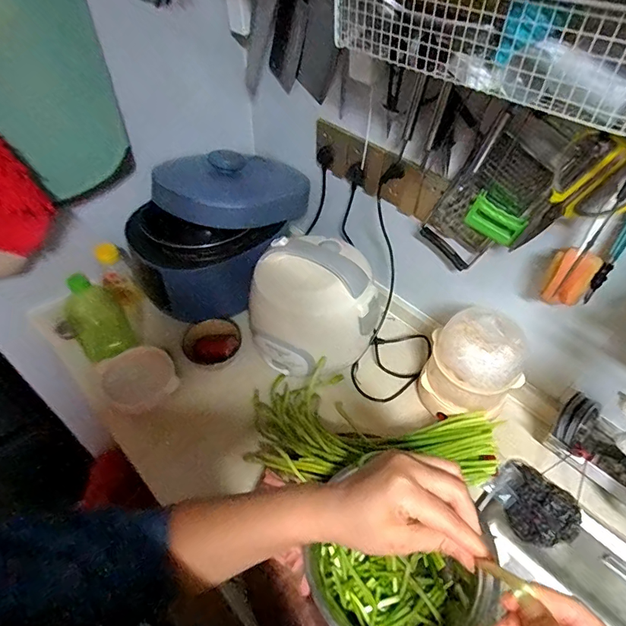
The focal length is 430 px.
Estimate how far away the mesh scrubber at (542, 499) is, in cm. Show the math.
Edges: (530, 466), (530, 544)
Physical span ≈ 12.6 cm
Apparent span = 544 - 466 = 78 px
Distance = focal length · physical span / apparent span = 430 · 12.6 / 78 = 69.5 cm
